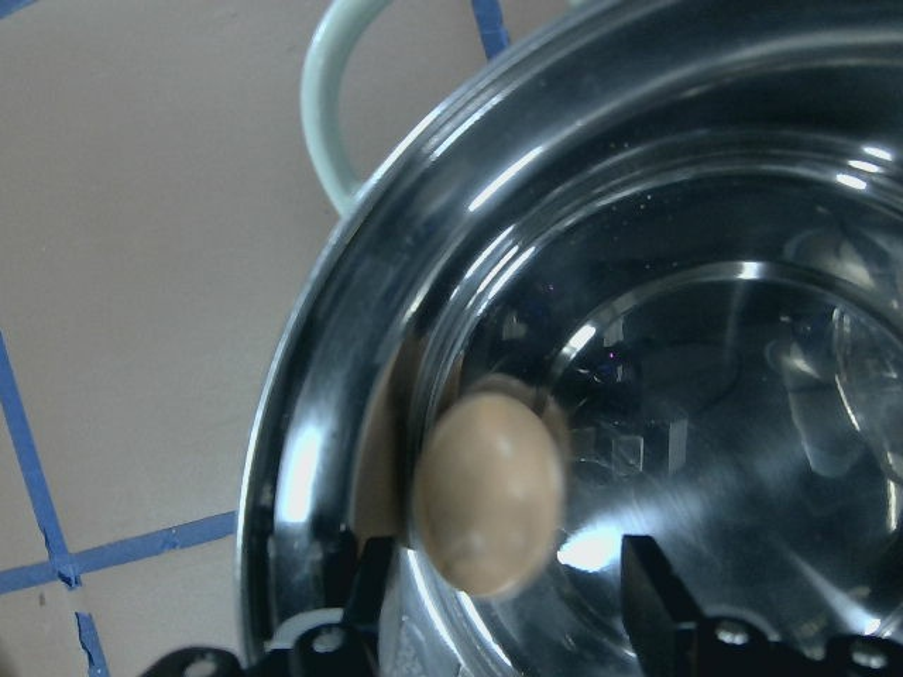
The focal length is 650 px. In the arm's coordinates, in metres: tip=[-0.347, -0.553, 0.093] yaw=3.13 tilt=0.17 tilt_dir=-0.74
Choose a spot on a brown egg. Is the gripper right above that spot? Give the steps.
Brown egg: pixel (487, 476)
Spot straight below the gripper: (509, 552)
Gap right in the image ≈ -0.005 m
Gap up in the image ≈ 0.020 m
Image right, in the arm's axes = (cos(yaw), sin(yaw)) = (cos(3.13), sin(3.13)) = (-1.000, 0.012)
Image up, in the arm's axes = (-sin(yaw), cos(yaw)) = (-0.012, -1.000)
Move = gap right * image right + gap up * image up = -0.005 * (-1.000, 0.012) + 0.020 * (-0.012, -1.000) = (0.005, -0.020) m
Target = tip + move = (-0.347, -0.553) + (0.005, -0.020) = (-0.342, -0.573) m
Distance to move = sqrt(0.005^2 + (-0.020)^2) = 0.021 m
Lined up (within 0.02 m)? 0.021 >= 0.02, so no
